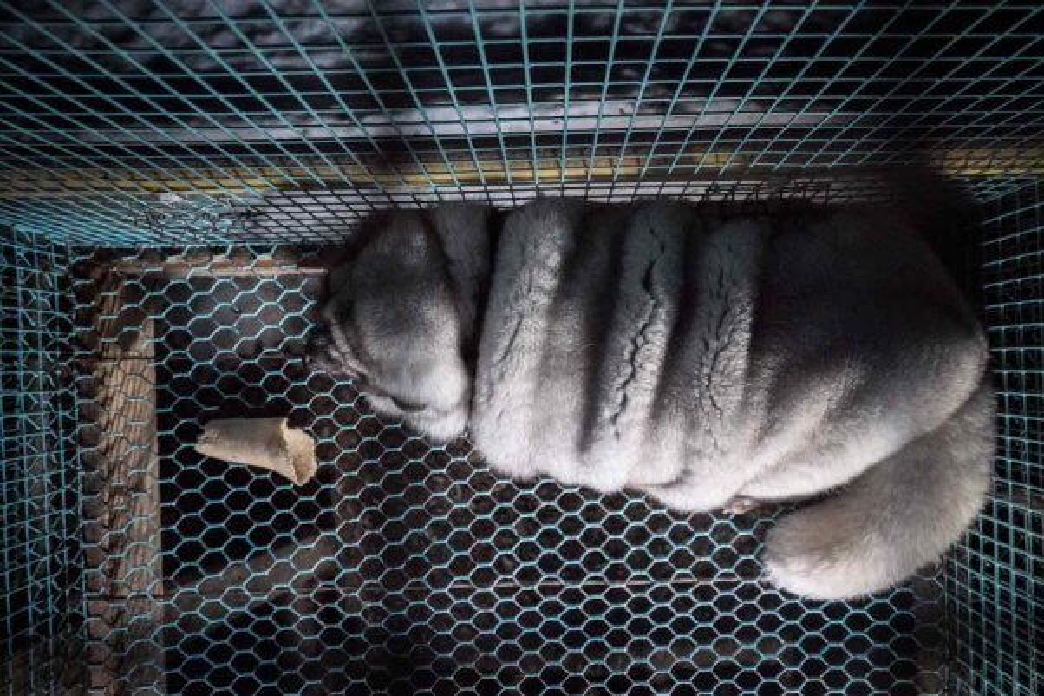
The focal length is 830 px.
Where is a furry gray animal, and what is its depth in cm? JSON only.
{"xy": [691, 367], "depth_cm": 82.6}
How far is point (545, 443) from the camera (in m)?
0.87
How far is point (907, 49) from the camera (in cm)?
83.5
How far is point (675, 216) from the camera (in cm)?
84.6
